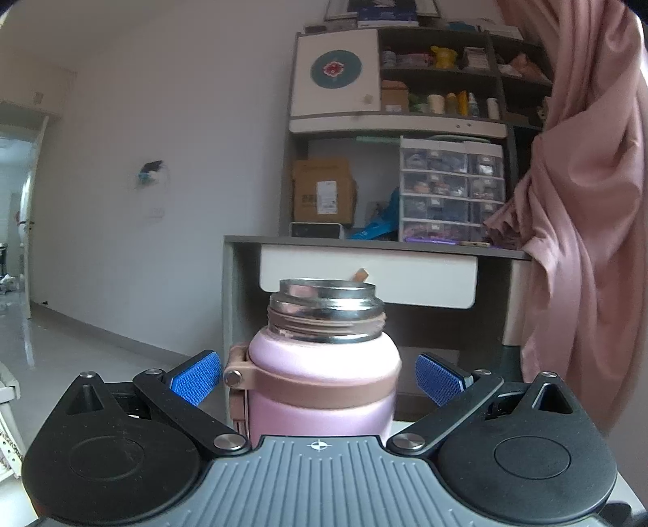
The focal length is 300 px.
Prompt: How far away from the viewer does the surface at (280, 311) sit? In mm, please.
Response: Around 112 mm.

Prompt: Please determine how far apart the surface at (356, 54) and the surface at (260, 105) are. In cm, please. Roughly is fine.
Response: It's about 63 cm.

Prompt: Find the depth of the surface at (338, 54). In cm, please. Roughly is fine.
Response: Roughly 111 cm.

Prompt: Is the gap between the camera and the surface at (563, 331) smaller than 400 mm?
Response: no

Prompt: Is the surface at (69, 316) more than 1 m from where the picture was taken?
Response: yes

